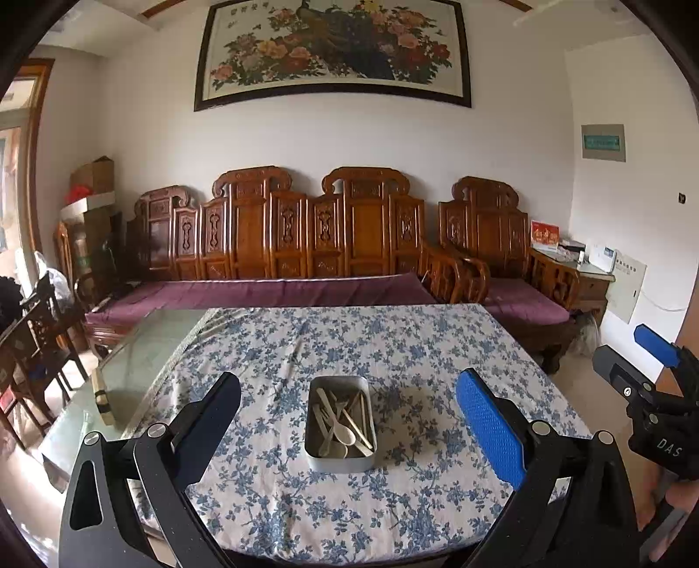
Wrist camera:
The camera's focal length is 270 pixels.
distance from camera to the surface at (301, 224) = 153 centimetres
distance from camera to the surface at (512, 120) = 133 centimetres
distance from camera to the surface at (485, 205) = 153 centimetres
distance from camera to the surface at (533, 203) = 155 centimetres
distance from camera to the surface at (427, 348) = 75 centimetres
